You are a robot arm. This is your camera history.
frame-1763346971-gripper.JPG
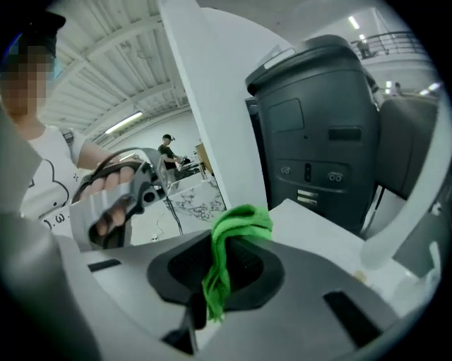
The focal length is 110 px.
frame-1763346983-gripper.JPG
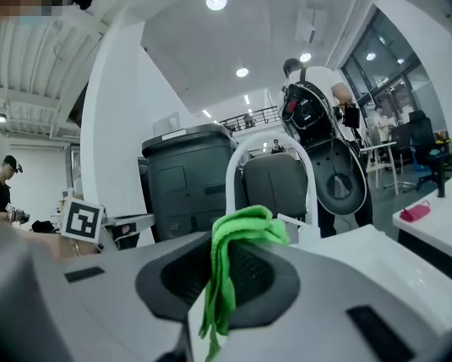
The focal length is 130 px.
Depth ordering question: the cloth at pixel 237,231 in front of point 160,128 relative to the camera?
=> yes
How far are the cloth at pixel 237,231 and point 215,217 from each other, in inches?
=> It's about 21.7 in.
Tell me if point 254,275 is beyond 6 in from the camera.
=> no
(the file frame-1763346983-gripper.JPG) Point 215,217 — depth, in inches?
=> I'd say 24.6 in.
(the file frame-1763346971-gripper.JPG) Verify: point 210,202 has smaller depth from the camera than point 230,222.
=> no
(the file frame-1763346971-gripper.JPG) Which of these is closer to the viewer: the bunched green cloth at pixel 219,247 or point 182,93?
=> The bunched green cloth at pixel 219,247 is closer.
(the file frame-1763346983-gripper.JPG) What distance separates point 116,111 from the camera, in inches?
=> 18.0 in from the camera.
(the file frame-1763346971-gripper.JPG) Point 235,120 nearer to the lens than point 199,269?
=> no
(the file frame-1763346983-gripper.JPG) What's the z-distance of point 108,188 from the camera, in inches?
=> Around 16.5 in.
